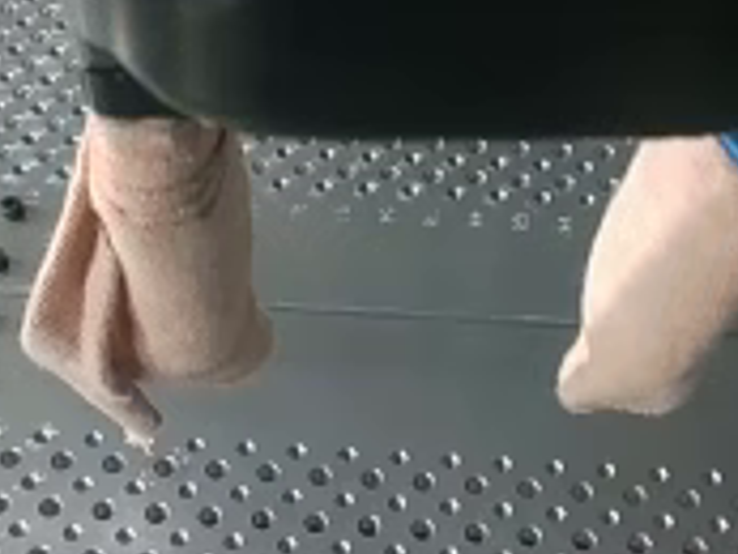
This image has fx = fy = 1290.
Query: Depth check: which is nearer the camera, the surface at (241, 432) or the surface at (394, 159)? Answer in JSON.
Result: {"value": "surface at (241, 432)"}
Query: Looking at this photo, what's the depth of the surface at (432, 530) in cm? Answer in JSON.
Result: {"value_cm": 48.9}
Query: Give me the range from the camera to the surface at (624, 441). (in cm) Answer in JSON.
Result: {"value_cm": 51.5}
Query: From this vantage point, how far off is the surface at (206, 406) in cm? Answer in JSON.
Result: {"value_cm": 52.1}
Query: What's the depth to the surface at (637, 504) in cm? Answer in JSON.
Result: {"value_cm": 49.8}
